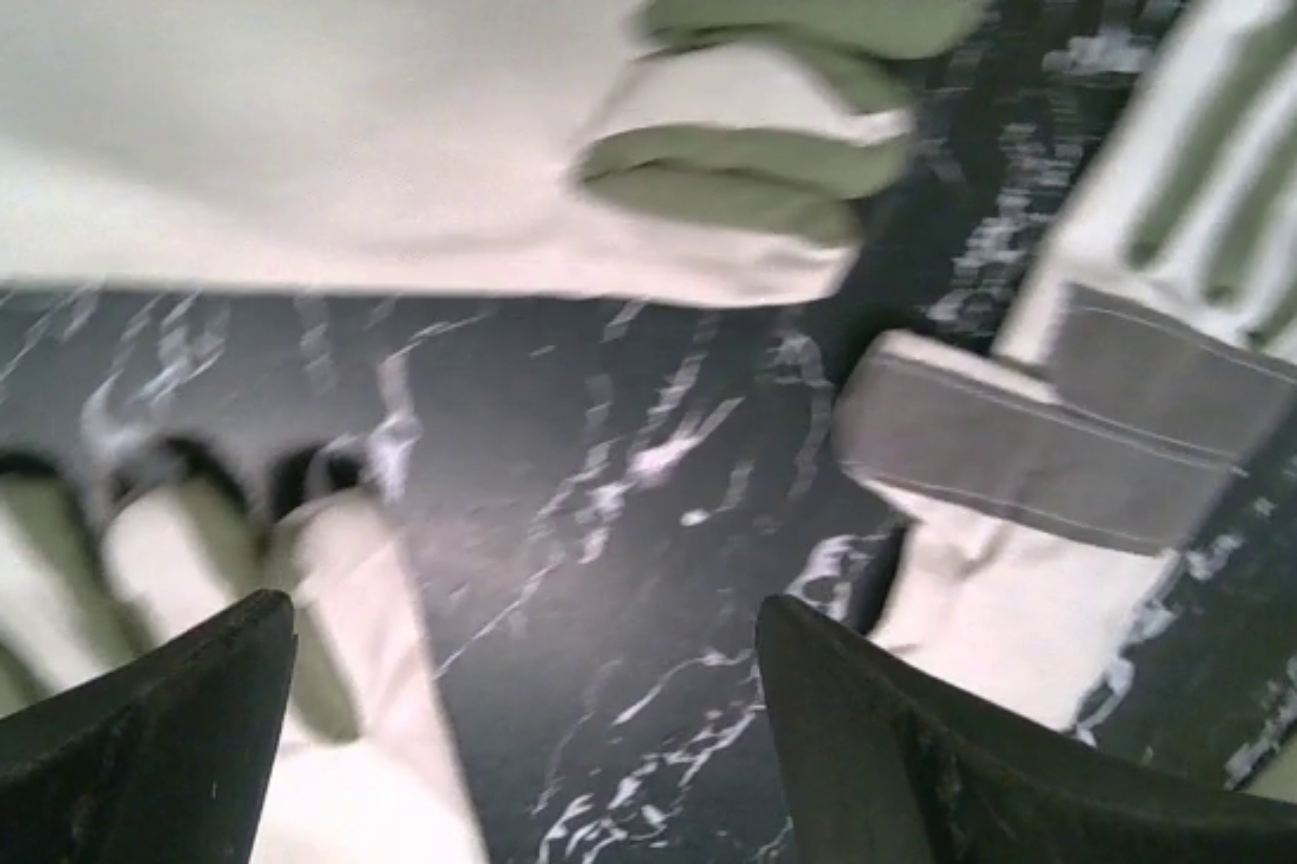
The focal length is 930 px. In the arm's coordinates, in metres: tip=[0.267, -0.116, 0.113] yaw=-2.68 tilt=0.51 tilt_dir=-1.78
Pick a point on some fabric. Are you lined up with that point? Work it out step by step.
Fabric: at (448, 107)
Going straight down, the gripper lands at: (394, 388)
Error right in the picture: about 0.014 m
Error up in the picture: about 0.068 m
Picture right, in the arm's axes = (cos(yaw), sin(yaw)) = (cos(-2.68), sin(-2.68)) = (-0.895, -0.445)
Picture up, in the arm's axes = (-sin(yaw), cos(yaw)) = (0.445, -0.895)
Move = error right * picture right + error up * picture up = 0.014 * (-0.895, -0.445) + 0.068 * (0.445, -0.895) = (0.018, -0.067) m
Goal = tip + move = (0.267, -0.116) + (0.018, -0.067) = (0.285, -0.183) m
Length of the move = sqrt(0.018^2 + (-0.067)^2) = 0.069 m
Lined up (within 0.02 m)? 0.069 >= 0.02, so no
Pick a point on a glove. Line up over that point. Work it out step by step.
Glove: at (1054, 488)
Going straight down, the gripper lands at: (394, 388)
Error right in the picture: about 0.209 m
Error up in the picture: about -0.051 m
Picture right, in the arm's axes = (cos(yaw), sin(yaw)) = (cos(-2.68), sin(-2.68)) = (-0.895, -0.445)
Picture up, in the arm's axes = (-sin(yaw), cos(yaw)) = (0.445, -0.895)
Move = error right * picture right + error up * picture up = 0.209 * (-0.895, -0.445) + (-0.051) * (0.445, -0.895) = (-0.210, -0.047) m
Goal = tip + move = (0.267, -0.116) + (-0.210, -0.047) = (0.057, -0.163) m
Length of the move = sqrt((-0.210)^2 + (-0.047)^2) = 0.215 m
Lined up to begin with (within 0.02 m)? 0.215 >= 0.02, so no
